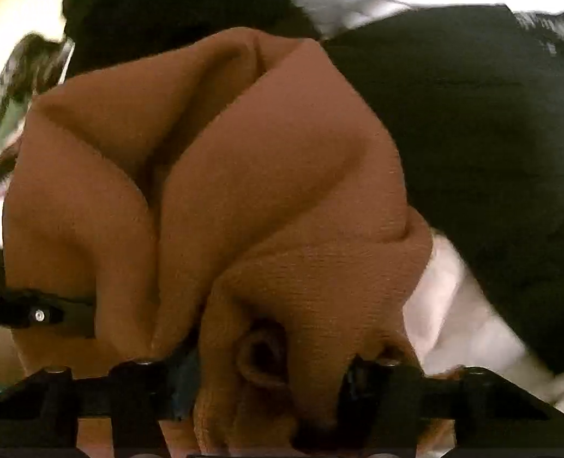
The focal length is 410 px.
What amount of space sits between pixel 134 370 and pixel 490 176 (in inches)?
6.89

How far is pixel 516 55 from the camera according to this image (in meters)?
0.173

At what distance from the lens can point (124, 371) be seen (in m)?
0.081

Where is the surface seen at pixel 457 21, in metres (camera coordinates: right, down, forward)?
(0.094, -0.112, 0.182)

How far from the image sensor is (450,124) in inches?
7.32

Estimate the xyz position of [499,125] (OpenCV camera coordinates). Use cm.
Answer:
(10.9, -5.3, 17.8)

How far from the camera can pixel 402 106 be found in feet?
0.638

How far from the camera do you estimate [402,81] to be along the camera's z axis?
0.195 m

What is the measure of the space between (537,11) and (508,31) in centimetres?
2.6

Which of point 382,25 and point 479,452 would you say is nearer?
point 479,452

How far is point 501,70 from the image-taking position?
17.6 centimetres

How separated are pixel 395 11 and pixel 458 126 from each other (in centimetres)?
7.4

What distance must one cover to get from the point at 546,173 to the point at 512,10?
3.62 inches

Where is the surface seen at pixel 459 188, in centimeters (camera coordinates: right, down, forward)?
(8.6, -2.0, 18.3)

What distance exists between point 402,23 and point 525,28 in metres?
0.069

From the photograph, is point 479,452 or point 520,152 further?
point 520,152

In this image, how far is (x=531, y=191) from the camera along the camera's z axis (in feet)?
0.565

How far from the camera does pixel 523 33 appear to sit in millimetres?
170

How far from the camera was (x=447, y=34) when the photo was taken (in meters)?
0.185

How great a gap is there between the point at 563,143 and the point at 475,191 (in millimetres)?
58
